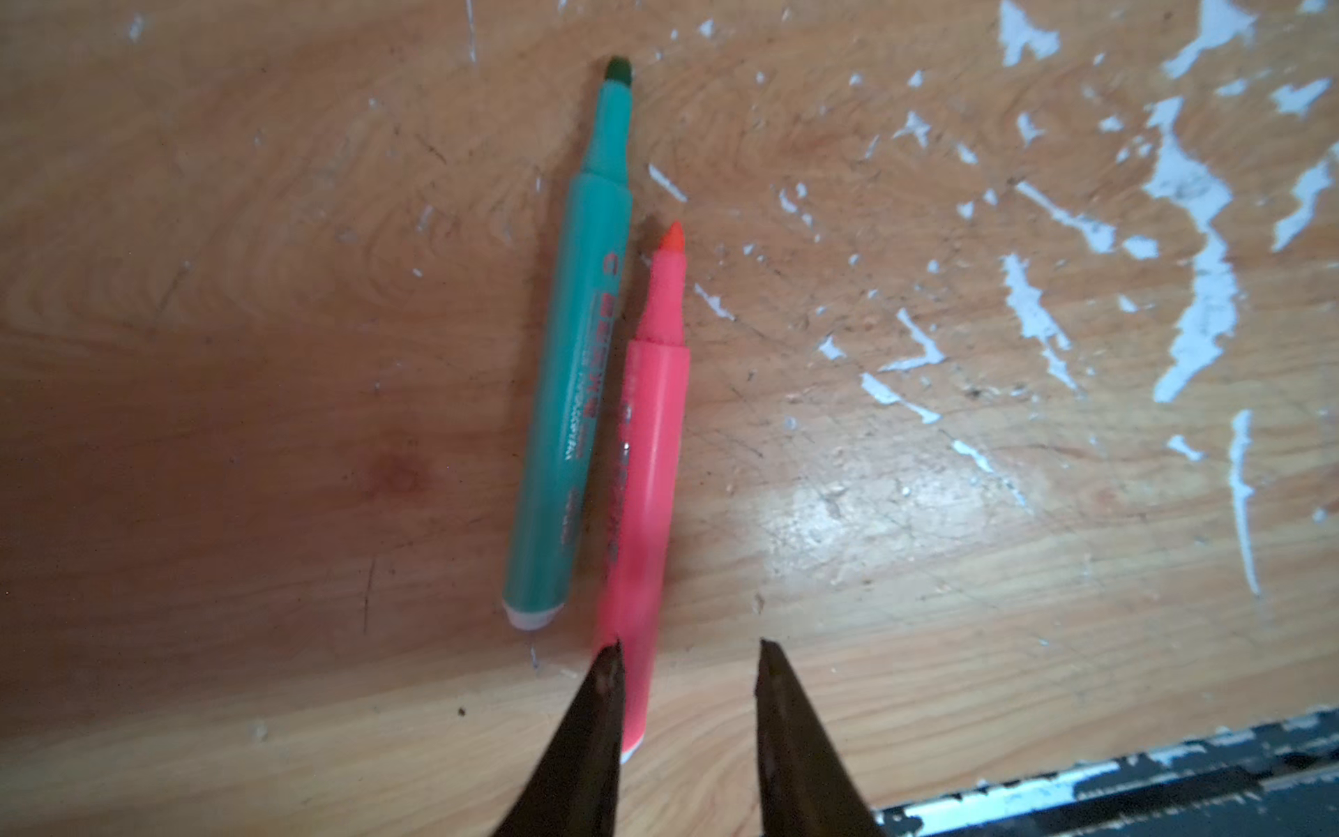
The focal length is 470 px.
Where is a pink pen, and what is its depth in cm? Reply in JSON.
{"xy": [646, 472], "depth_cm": 10.7}
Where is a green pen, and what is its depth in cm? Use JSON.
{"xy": [566, 378], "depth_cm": 10.6}
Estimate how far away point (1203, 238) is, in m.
0.12
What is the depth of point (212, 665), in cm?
12.3
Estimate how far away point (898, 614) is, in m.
0.13
